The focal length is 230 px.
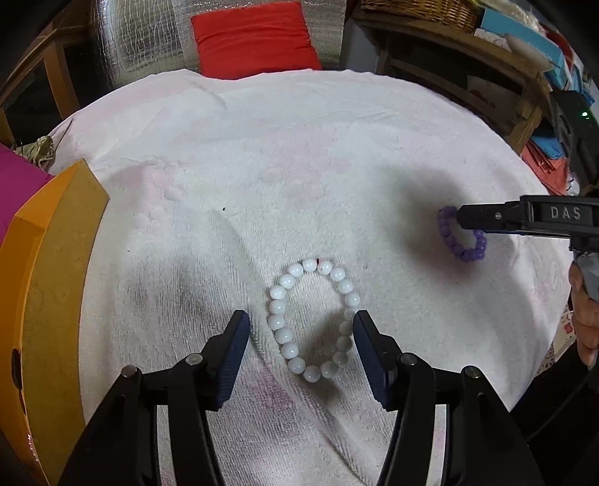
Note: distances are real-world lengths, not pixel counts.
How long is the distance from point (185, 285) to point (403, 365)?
138 millimetres

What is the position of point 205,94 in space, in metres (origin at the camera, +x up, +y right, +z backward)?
(0.305, -0.176, -0.328)

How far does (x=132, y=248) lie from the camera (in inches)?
6.28

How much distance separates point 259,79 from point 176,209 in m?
0.433

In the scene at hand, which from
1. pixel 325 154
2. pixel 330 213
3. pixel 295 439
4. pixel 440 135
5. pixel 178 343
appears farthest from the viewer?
pixel 440 135

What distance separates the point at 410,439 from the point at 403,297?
110mm

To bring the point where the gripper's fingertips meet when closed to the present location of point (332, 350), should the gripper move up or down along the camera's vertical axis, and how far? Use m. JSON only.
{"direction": "down", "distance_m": 0.020}

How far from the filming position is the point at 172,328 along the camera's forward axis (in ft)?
0.411

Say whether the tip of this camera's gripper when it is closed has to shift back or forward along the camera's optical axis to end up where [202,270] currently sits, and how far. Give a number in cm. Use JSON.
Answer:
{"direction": "forward", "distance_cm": 2.0}

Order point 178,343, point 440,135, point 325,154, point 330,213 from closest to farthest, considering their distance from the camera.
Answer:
point 178,343 < point 330,213 < point 325,154 < point 440,135

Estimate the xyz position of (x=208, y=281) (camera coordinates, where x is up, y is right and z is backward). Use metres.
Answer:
(-0.017, -0.061, -0.146)

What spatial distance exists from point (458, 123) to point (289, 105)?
35.1 cm

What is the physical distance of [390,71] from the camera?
0.802m

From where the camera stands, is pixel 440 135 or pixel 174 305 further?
pixel 440 135

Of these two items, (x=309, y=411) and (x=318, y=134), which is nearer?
(x=309, y=411)

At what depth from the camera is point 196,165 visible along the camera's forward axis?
215mm

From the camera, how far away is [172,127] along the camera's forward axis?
287 millimetres

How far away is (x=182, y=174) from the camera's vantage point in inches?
8.22

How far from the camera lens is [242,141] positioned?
232mm

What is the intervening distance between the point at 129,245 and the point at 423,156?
324 millimetres

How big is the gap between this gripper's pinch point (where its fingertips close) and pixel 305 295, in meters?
0.016

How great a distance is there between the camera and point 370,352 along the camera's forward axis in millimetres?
87

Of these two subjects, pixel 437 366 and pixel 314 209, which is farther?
pixel 314 209

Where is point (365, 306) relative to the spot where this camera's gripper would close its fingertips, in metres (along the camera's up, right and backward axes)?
(0.003, 0.042, -0.008)

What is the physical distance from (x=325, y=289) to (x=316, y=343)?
0.035m

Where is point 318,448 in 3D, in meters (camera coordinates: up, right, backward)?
(-0.107, 0.011, -0.095)

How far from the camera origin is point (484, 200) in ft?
0.652
